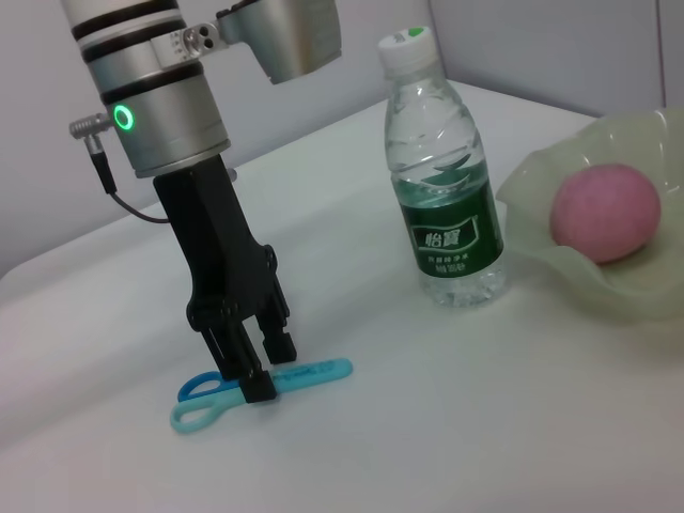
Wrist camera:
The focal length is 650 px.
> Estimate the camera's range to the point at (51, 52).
701 millimetres
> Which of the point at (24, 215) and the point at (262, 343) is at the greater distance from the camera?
The point at (24, 215)
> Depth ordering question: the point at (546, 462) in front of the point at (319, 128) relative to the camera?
Yes
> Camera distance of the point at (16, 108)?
708 millimetres
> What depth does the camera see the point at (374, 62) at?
856 millimetres
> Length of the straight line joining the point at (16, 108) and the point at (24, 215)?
123 millimetres
